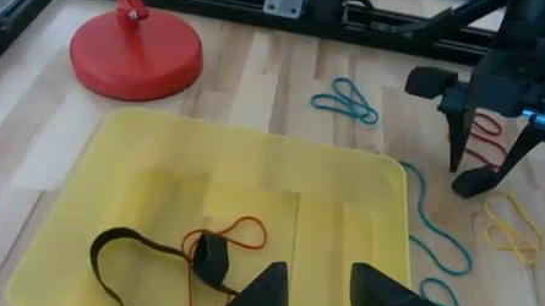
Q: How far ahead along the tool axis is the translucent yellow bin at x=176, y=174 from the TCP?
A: Approx. 27.3 centimetres.
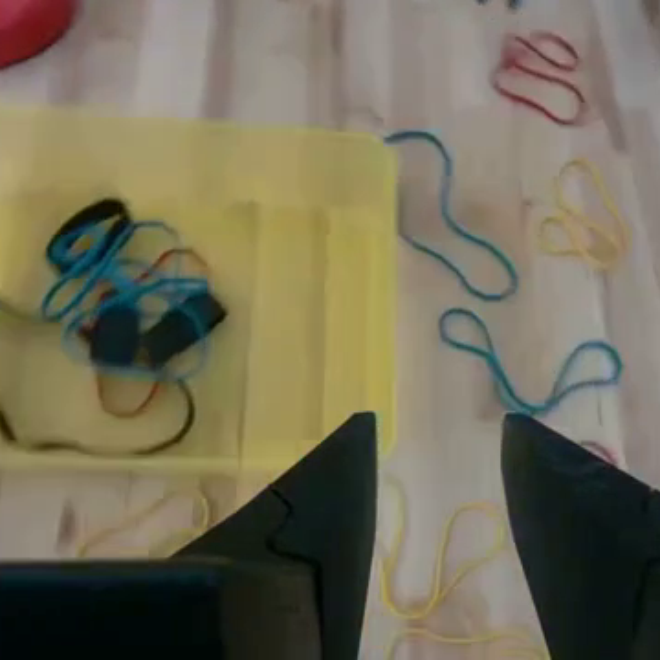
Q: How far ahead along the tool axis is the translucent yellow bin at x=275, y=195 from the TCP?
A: Approx. 28.5 centimetres.
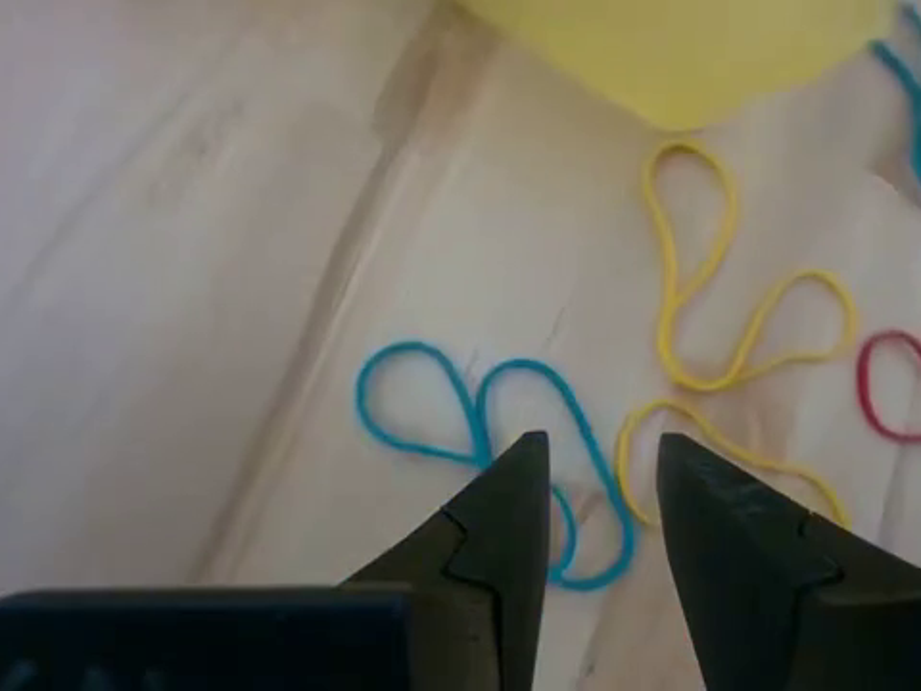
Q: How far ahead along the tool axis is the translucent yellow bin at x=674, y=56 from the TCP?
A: Approx. 7.5 centimetres.
